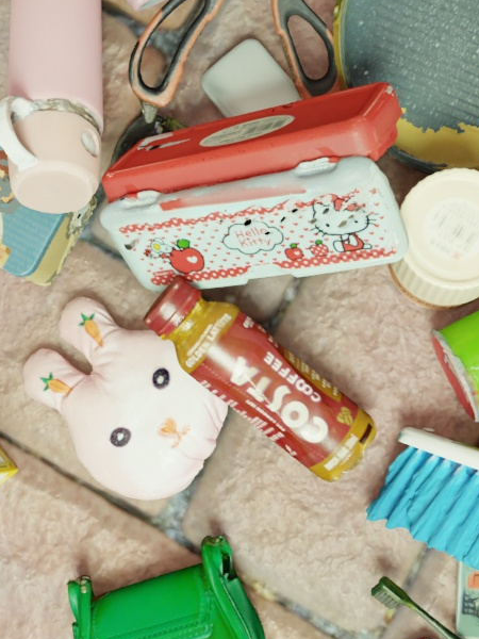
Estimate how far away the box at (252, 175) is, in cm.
64.2
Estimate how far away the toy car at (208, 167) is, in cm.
71.3
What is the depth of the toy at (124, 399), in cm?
71.3
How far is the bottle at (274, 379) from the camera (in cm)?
67.3
